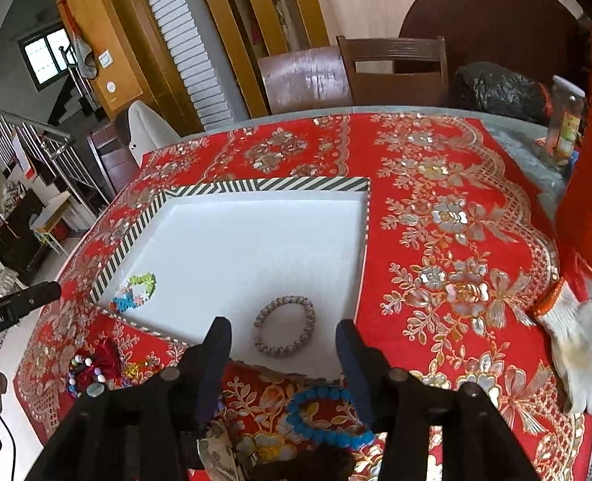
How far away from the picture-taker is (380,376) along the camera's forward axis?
76 mm

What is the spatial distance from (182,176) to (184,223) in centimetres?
18.8

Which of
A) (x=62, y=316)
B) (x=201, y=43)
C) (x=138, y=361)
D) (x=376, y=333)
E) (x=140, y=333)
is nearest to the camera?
(x=376, y=333)

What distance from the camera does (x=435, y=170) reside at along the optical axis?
0.339m

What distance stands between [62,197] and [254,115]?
2.255m

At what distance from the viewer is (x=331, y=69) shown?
821 millimetres

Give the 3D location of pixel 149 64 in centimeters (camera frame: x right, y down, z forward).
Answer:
(-68.2, -87.0, 89.8)

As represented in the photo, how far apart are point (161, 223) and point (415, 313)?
15.33 inches

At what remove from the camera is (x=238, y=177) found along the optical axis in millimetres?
437

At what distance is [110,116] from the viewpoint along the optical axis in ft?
3.530

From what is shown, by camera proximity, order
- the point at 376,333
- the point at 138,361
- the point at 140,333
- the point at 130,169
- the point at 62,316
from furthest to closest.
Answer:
the point at 130,169
the point at 62,316
the point at 140,333
the point at 138,361
the point at 376,333

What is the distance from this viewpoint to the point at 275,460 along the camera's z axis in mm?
146

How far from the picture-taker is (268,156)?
0.468 metres

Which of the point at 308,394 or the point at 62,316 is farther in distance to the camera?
the point at 62,316

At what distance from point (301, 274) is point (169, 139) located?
101.2cm

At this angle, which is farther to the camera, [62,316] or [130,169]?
[130,169]

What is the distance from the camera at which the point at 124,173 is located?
3.383 ft

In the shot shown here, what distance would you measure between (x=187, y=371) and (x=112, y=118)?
1.600 meters

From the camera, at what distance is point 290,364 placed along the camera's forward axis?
7.90 inches

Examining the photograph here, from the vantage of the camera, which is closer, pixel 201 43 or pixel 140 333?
pixel 140 333

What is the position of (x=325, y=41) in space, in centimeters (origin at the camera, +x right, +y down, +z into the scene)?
(12.6, -78.3, 80.1)

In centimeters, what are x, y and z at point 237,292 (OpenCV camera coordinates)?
(-6.1, 5.4, 26.5)

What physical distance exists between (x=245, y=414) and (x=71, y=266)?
1.671ft
